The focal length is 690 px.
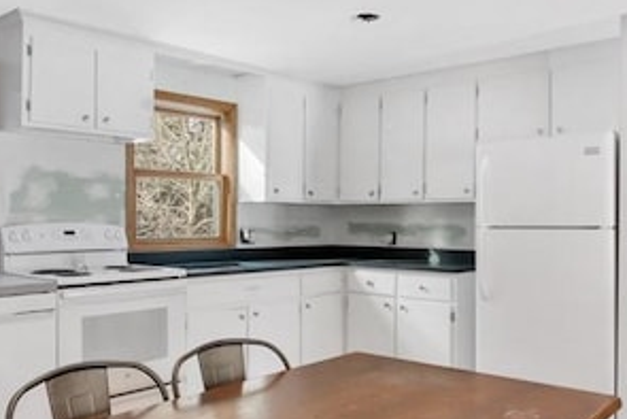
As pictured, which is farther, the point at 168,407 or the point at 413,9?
the point at 413,9

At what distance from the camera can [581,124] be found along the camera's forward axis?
4.13 meters

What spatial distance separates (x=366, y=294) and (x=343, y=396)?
2.85 metres

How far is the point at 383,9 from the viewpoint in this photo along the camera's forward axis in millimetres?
3505

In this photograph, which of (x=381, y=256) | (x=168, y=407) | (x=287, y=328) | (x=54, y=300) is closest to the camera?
(x=168, y=407)

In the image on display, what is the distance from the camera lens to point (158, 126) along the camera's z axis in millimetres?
4535

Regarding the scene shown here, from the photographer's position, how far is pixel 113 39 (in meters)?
3.81

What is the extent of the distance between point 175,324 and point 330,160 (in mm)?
2099

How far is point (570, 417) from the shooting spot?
68.6 inches

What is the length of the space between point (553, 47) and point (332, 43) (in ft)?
4.28

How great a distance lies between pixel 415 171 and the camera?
4.87 metres

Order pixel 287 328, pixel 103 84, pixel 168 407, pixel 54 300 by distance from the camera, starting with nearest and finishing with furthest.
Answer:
pixel 168 407, pixel 54 300, pixel 103 84, pixel 287 328

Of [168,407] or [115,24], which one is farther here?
[115,24]

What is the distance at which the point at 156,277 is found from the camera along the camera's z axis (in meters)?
3.59

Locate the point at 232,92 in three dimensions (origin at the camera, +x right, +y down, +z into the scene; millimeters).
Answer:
(-587, -828, 4913)

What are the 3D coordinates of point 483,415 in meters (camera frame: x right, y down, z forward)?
(0.42, 0.52, 1.74)

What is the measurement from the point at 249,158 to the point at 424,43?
4.79 ft

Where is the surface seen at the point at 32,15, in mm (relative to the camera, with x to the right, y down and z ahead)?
(-1431, -980, 3454)

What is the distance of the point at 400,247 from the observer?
523cm

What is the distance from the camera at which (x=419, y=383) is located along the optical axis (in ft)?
6.70

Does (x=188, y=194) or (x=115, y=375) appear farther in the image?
(x=188, y=194)

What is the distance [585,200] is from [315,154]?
81.3 inches

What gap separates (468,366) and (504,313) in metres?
0.50
